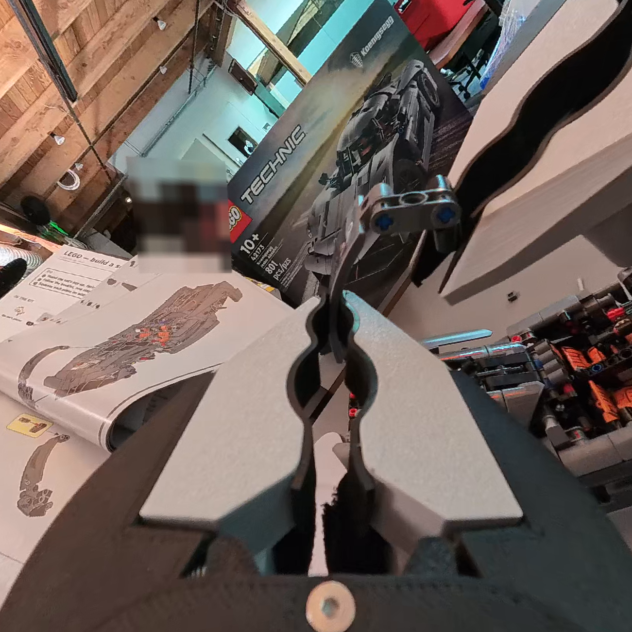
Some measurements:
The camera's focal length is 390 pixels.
- point <255, 163> depth: 50 centimeters.
- point <300, 320> z-depth: 11 centimeters.
- excess range of point <134, 285> relative to point <618, 479>: 27 centimeters.
